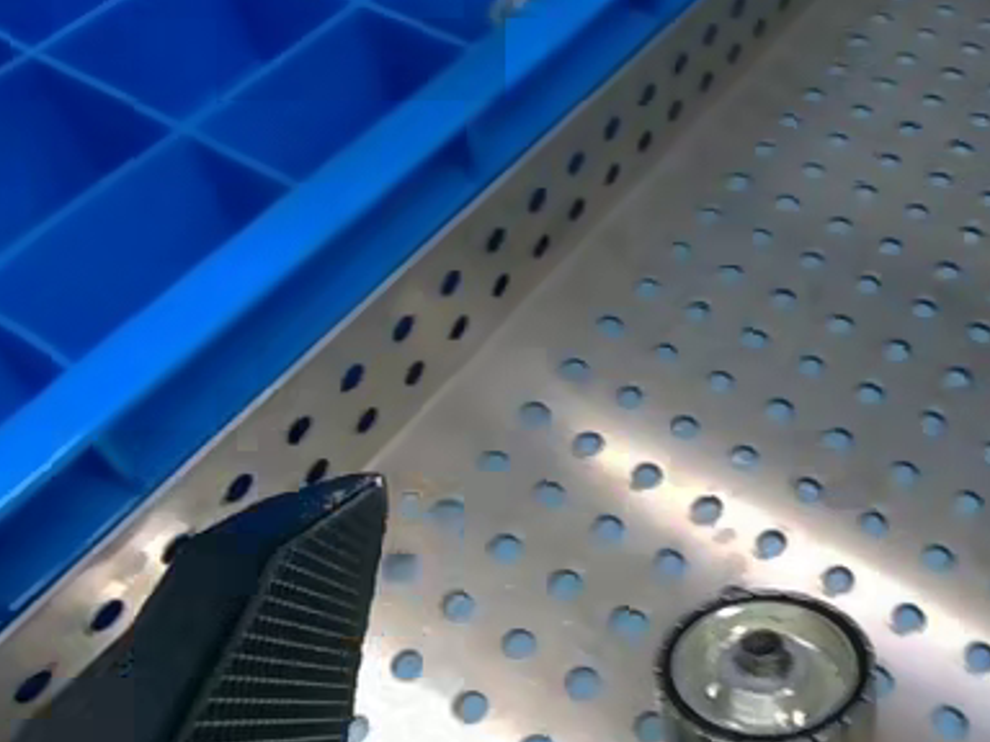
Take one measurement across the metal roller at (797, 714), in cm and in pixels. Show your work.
Physical size ≈ 3.7 cm
Edge pixels: (666, 714), (872, 714)
Apparent size = 872 − 666 = 206 px
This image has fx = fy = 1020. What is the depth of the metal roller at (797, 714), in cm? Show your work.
Depth = focal length × physical size / apparent size = 1020 × 3.7 / 206 = 18.3 cm
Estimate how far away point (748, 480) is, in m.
0.249
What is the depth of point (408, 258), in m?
0.227
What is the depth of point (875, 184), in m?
0.311
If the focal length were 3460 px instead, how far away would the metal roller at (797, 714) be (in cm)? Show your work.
Depth = focal length × physical size / apparent size = 3460 × 3.7 / 206 = 62.1 cm
